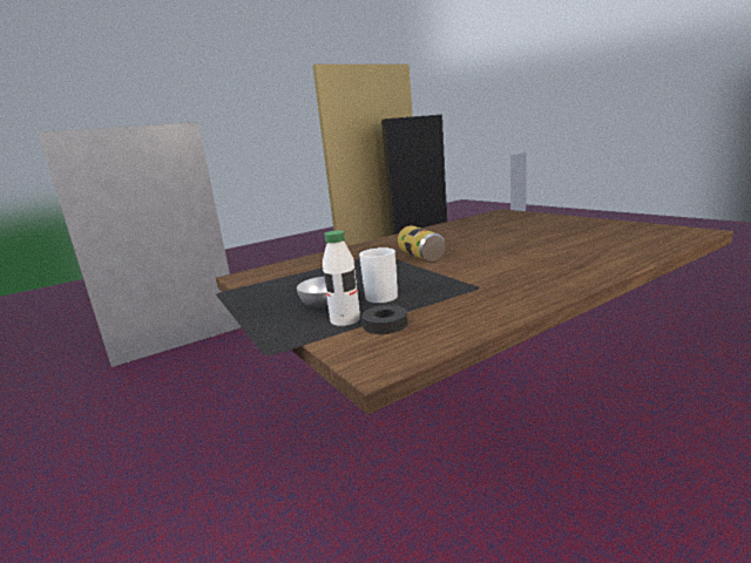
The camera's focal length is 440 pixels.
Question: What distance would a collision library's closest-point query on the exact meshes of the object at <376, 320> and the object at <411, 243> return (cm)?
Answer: 28

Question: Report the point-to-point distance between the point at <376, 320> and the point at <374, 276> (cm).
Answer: 13

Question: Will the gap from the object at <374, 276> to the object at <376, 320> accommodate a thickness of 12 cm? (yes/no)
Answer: No

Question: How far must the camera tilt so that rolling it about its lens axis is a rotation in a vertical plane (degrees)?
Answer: 18

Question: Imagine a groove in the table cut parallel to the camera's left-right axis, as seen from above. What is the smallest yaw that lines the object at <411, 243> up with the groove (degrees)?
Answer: 68

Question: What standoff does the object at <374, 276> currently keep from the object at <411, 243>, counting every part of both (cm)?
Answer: 17

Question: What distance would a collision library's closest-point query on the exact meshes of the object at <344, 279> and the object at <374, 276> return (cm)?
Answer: 5

